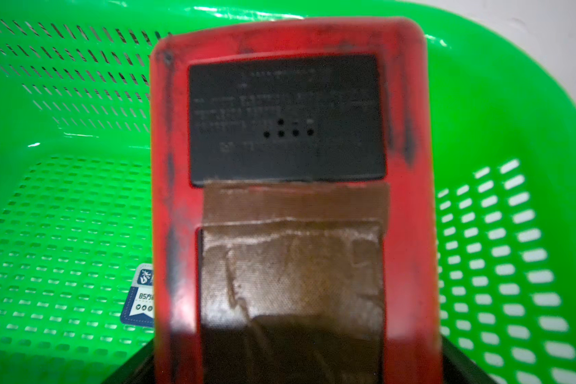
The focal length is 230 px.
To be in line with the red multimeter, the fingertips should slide 13 millimetres left.
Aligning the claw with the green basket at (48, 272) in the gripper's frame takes 168 millimetres left and 20 millimetres down.
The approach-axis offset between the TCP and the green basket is 55 millimetres.
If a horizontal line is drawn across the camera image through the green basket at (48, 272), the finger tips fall below it.
